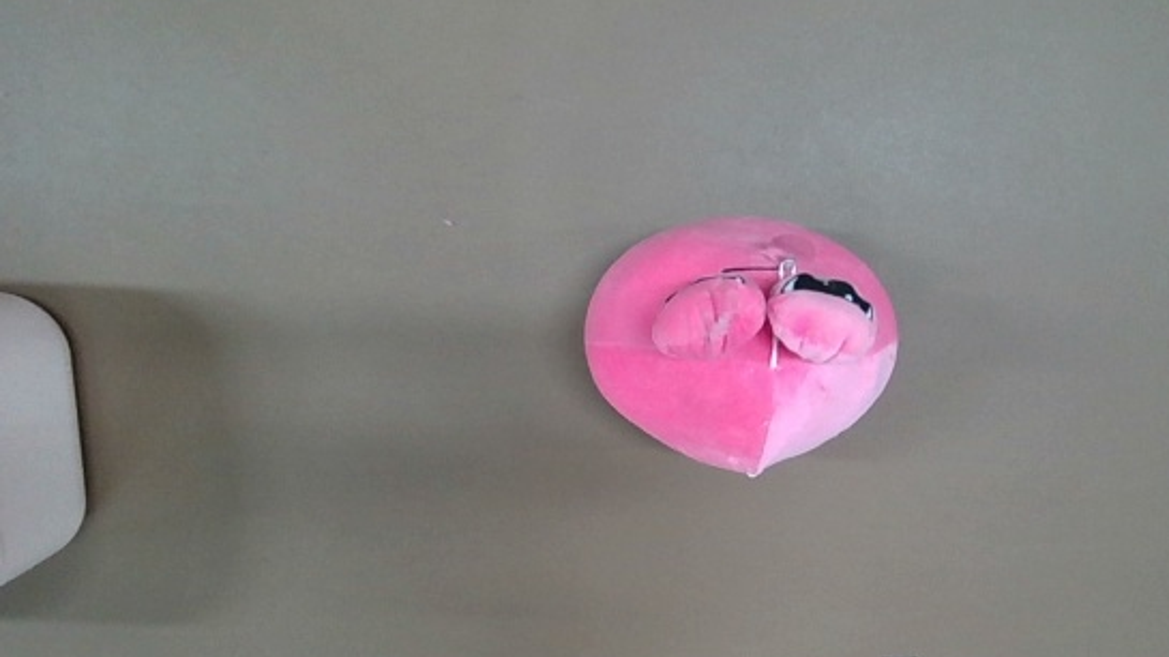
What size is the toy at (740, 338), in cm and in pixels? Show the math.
Actual size ≈ 17.5 cm
Endpoints: (607, 271), (871, 404)
Apparent size = √((871 - 607)² + (404 - 271)²) = 296 px
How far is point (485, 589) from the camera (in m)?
0.62
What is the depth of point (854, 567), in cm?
61.1
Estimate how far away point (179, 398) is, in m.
0.60
